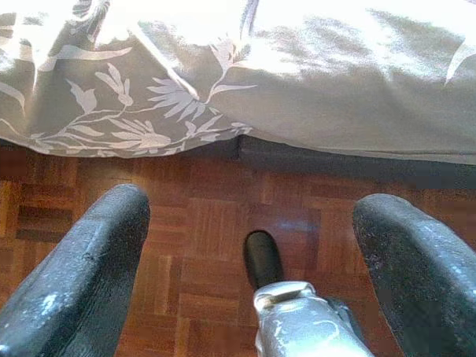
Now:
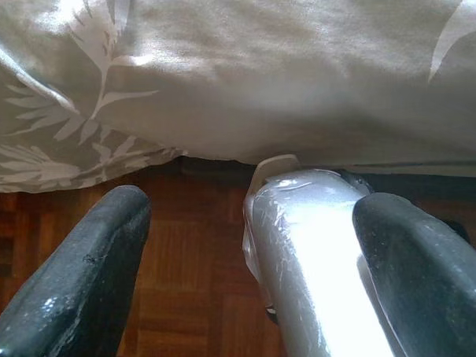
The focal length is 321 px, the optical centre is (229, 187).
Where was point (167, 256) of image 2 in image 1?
[207, 230]
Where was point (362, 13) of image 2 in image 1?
[403, 40]
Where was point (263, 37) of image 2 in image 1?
[337, 52]
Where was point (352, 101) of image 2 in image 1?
[391, 96]
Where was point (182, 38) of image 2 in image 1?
[283, 51]
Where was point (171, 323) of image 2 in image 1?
[207, 288]
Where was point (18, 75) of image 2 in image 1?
[167, 71]
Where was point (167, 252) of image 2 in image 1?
[206, 226]
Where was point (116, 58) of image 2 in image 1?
[237, 62]
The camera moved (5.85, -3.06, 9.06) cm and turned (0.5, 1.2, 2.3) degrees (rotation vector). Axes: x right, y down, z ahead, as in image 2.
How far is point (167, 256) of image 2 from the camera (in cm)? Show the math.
In image 1: (207, 230)
Lens distortion: small
Corrected for the turn = (207, 230) rotated by (-0.5, -1.2, -2.3) degrees = (202, 234)
Parallax in x = 202 - 167 = 35 px
Pixels from centre = 202 - 229 = -27 px
Depth = (focal length * move right - pixels from centre * move ahead) / parallax = (321 * 5.85 - (-27) * 9.06) / 35 = (1877.85 - (-244.62)) / 35 = 2122.47 / 35 = 60.6 cm
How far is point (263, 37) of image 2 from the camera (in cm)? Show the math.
In image 1: (337, 52)
Lens distortion: small
Corrected for the turn = (337, 52) rotated by (-0.5, -1.2, -2.3) degrees = (324, 52)
Parallax in x = 324 - 263 = 61 px
Pixels from centre = 324 - 229 = 95 px
Depth = (focal length * move right - pixels from centre * move ahead) / parallax = (321 * 5.85 - 95 * 9.06) / 61 = (1877.85 - 860.7) / 61 = 1017.15 / 61 = 16.7 cm
